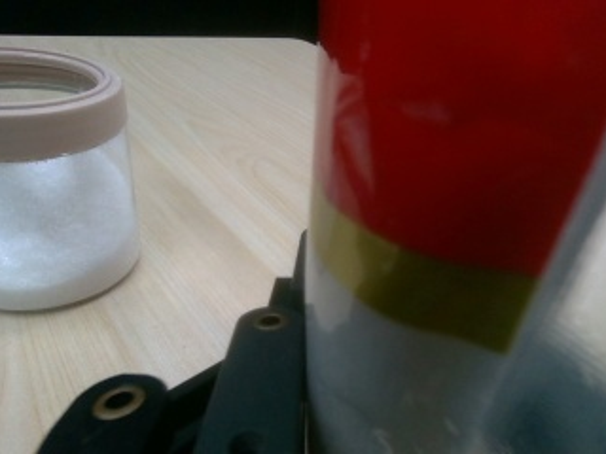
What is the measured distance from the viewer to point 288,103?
1.540 ft

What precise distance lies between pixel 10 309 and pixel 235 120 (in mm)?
268

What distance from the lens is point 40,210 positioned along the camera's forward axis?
167mm

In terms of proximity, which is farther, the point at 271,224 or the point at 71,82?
the point at 271,224

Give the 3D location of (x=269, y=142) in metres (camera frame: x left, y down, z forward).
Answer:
(0.029, -0.076, 0.376)

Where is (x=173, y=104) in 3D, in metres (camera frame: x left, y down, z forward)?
(0.127, -0.121, 0.417)

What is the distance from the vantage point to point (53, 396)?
0.162 m

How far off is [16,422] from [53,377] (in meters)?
0.019

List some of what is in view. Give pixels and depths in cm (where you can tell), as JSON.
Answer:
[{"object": "jar", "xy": [29, 190], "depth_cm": 16.0}, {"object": "pouch", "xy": [466, 142]}]

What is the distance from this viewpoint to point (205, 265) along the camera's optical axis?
0.231 meters

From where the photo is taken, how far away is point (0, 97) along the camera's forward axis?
19.3 cm

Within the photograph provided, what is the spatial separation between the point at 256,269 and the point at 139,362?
7.8 cm

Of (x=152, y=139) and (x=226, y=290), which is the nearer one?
(x=226, y=290)

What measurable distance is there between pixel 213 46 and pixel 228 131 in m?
0.306

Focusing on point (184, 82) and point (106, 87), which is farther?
point (184, 82)

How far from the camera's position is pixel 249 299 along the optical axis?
214mm

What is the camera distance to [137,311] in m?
0.200

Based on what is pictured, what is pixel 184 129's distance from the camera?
0.373 meters
